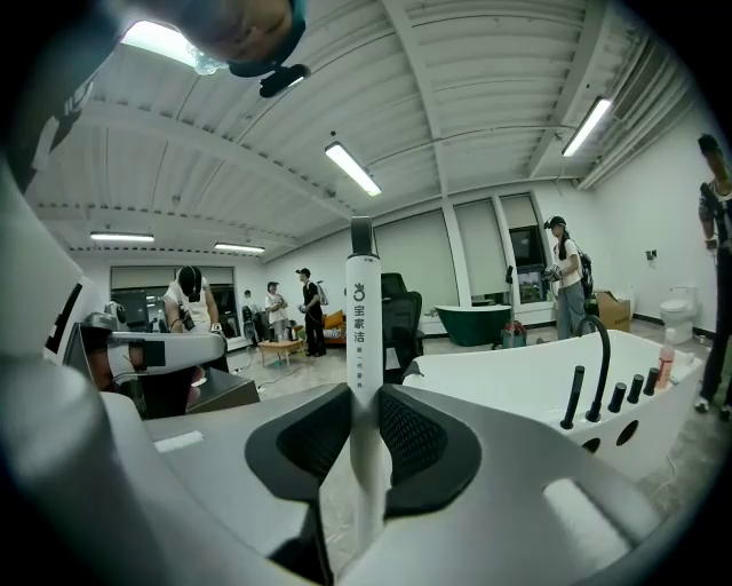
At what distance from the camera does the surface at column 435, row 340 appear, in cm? about 298.8 centimetres
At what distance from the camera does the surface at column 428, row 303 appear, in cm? about 329.6 centimetres
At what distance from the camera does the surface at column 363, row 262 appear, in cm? about 10.0 centimetres
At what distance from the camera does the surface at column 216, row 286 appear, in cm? about 395.0 centimetres
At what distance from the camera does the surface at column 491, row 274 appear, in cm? about 276.2 centimetres
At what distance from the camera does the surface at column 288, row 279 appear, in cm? about 475.0 centimetres
